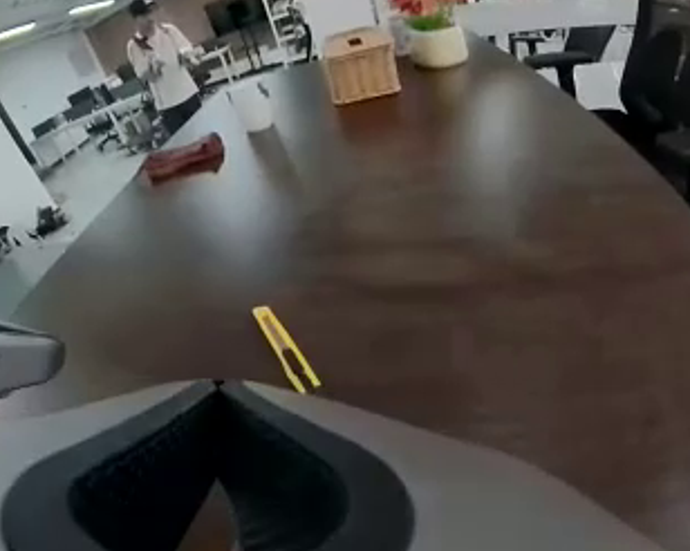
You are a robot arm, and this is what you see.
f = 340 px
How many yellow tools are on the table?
Just one
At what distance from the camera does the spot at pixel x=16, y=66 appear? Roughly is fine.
approximately 2.80 meters
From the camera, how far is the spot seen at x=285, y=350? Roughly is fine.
approximately 0.25 meters
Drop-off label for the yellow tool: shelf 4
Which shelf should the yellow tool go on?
The yellow tool should go on shelf 4.
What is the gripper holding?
Nothing
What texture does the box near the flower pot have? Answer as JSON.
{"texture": "woven wicker"}
